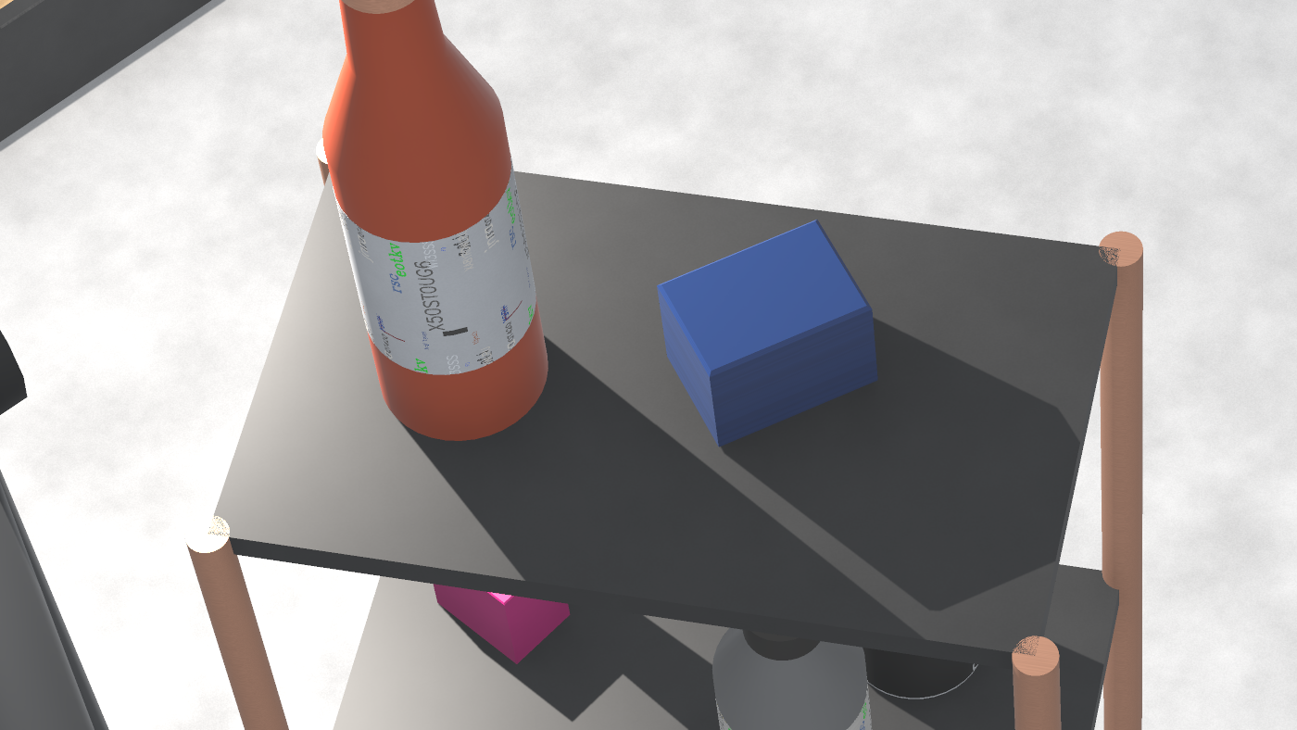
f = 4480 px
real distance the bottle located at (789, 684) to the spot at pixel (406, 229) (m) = 0.25
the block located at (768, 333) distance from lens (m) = 1.53
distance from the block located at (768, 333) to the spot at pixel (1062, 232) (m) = 0.90
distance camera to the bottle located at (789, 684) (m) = 1.61
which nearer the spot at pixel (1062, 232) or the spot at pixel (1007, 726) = spot at pixel (1007, 726)
